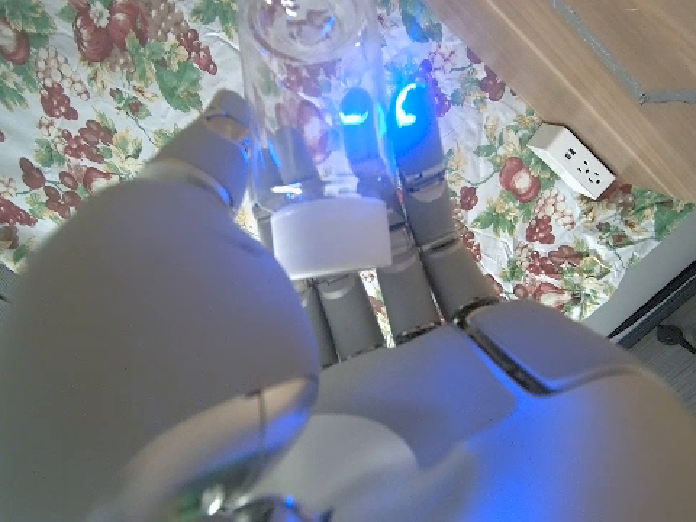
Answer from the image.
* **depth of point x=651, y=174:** 458 mm.
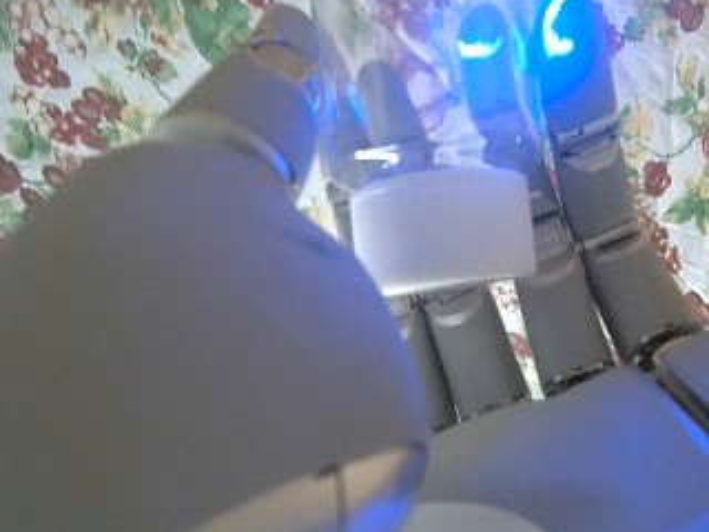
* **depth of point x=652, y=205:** 573 mm.
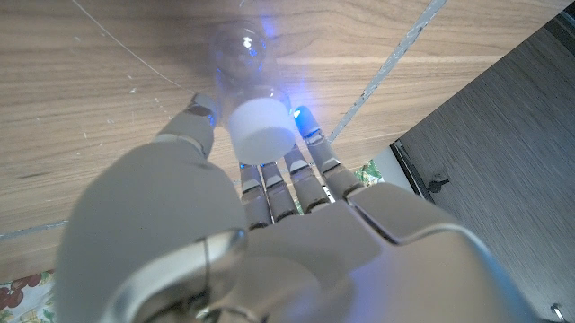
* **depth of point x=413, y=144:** 1773 mm.
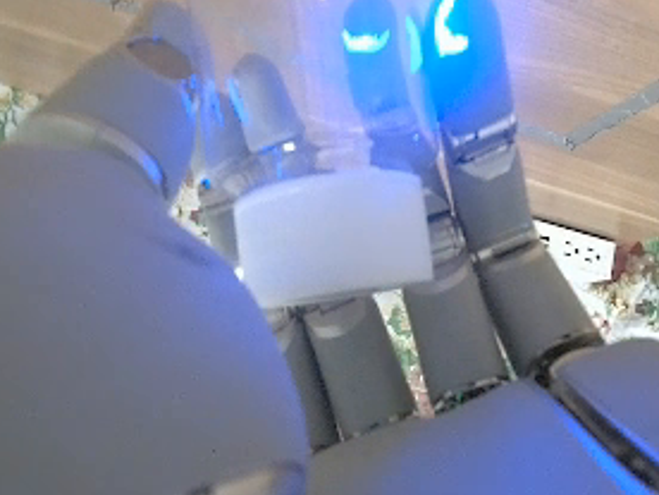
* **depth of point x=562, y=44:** 309 mm.
